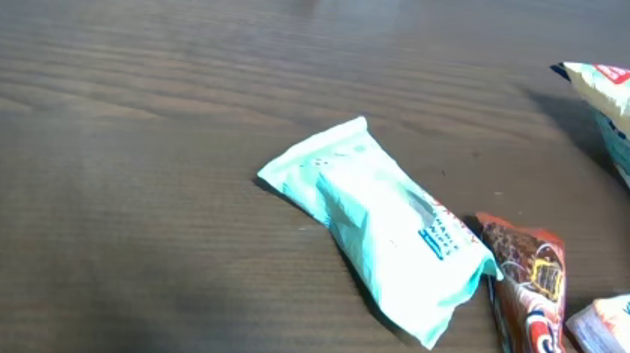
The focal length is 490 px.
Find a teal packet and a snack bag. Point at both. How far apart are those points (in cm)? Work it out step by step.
Teal packet: at (418, 256), depth ≈ 22.9 cm
Snack bag: at (530, 248), depth ≈ 25.4 cm
Offset in the image plane ≈ 6.8 cm
Depth offset = 25.4 - 22.9 = 2.5 cm
Straight-line distance = sqrt(offset in the image plane^2 + depth offset^2) = sqrt(6.8^2 + 2.5^2) = 7.2 cm
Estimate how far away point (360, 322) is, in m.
0.24
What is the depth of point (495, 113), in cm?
37.0
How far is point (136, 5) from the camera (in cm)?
35.7
